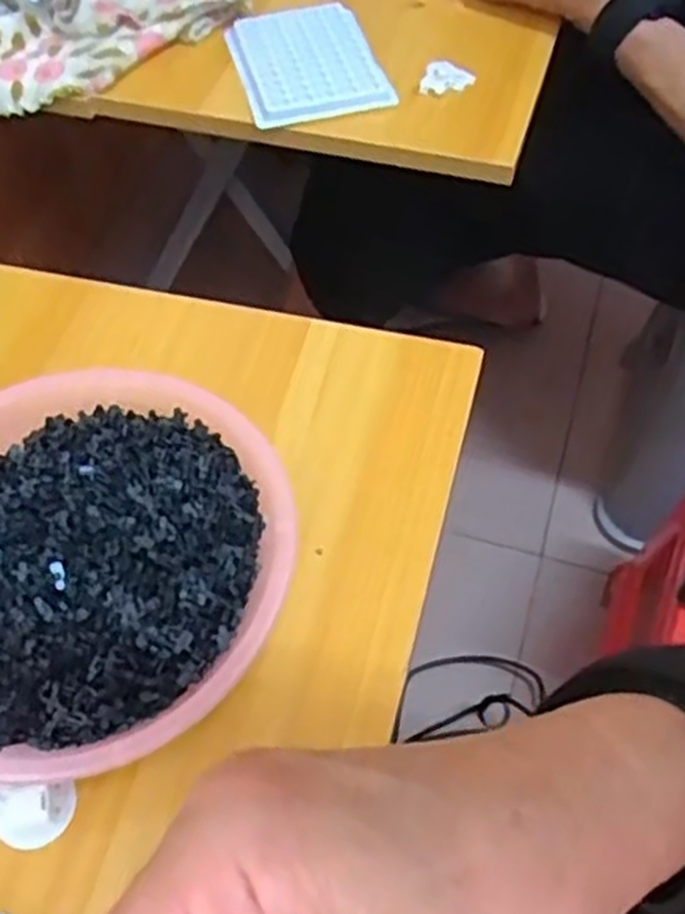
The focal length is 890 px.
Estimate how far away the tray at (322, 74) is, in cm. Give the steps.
Edges: (226, 31), (397, 102)
Actual span ≈ 13.2 cm
Span in pixels = √((397 - 226)² + (102 - 31)²) = 185 px
Distance from the camera = focal length · actual span / span in pixels = 890 · 13.2 / 185 = 63.5 cm
